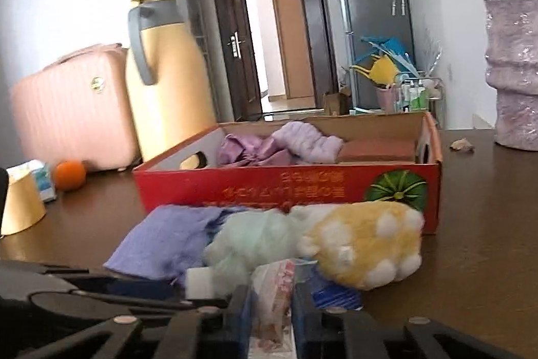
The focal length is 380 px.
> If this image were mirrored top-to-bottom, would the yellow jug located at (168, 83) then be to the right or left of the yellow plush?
left
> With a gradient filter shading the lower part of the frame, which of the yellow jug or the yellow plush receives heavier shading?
the yellow plush
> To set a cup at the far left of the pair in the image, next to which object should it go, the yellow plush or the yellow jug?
the yellow jug
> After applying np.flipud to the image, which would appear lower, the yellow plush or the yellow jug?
the yellow jug
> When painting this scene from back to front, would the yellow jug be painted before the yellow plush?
yes
